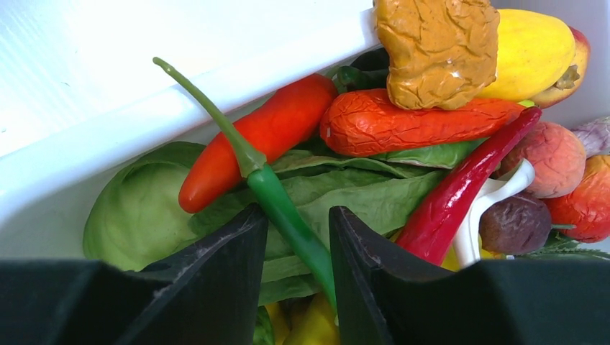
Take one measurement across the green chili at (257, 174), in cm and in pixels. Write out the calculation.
Real size ~ 1.1 cm
Endpoints: (247, 182), (269, 166)
Size in pixels = sqrt((269 - 247)**2 + (182 - 166)**2) = 27 px
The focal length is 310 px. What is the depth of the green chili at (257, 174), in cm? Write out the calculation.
Depth = focal length * real size / size in pixels = 310 * 1.1 / 27 = 12.6 cm
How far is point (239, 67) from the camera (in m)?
0.116
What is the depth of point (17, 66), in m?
0.195
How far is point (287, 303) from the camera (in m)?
0.235
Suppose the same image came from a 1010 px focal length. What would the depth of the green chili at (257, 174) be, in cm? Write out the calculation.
Depth = focal length * real size / size in pixels = 1010 * 1.1 / 27 = 41.1 cm
